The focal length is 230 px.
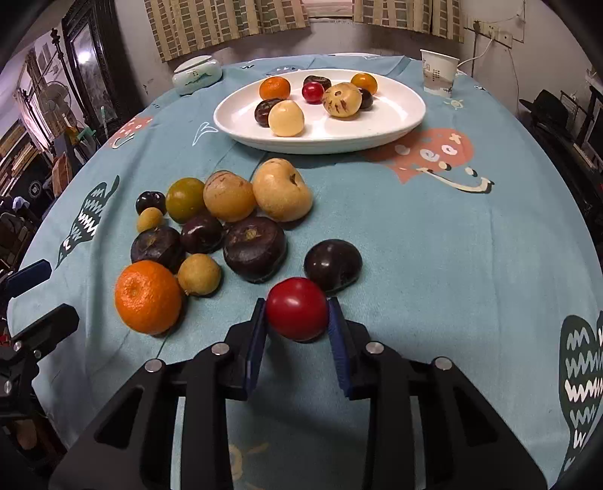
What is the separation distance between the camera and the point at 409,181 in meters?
0.163

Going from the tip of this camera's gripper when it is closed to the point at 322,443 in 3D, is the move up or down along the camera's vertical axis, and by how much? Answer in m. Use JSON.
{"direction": "down", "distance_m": 0.061}

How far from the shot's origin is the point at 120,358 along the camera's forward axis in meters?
0.115

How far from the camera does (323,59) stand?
16.80 inches

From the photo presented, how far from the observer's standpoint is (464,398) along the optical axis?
4.5 centimetres

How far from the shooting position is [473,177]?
0.165 m

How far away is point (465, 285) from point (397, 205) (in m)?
0.074

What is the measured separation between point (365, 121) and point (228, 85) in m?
0.355

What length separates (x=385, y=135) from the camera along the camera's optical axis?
16.5 cm

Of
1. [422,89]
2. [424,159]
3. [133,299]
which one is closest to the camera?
[133,299]

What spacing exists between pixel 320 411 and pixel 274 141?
0.188 m

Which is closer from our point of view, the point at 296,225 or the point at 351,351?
the point at 351,351

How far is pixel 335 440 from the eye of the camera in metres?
0.084

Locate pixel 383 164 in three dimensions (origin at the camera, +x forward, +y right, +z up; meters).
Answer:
(0.185, 0.075, 0.072)

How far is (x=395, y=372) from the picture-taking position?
6.1cm

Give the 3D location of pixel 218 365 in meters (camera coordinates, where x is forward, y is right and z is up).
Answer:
(0.068, -0.027, -0.040)

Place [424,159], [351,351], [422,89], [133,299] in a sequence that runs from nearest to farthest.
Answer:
[351,351], [133,299], [424,159], [422,89]

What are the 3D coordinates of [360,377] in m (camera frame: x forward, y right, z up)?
(0.066, 0.020, -0.043)

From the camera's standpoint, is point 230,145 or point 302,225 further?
point 230,145

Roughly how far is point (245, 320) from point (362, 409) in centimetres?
8.3

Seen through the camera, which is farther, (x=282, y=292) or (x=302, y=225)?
(x=302, y=225)

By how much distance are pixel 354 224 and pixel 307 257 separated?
0.154ft

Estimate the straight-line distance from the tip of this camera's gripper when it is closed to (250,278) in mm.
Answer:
35

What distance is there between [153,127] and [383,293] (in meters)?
0.462

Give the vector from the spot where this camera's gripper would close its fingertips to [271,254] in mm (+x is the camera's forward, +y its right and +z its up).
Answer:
(4, -16, 32)

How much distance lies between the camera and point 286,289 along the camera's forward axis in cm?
10.8

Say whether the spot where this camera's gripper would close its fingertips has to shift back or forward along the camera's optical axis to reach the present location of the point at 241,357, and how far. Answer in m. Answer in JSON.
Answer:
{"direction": "back", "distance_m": 0.057}
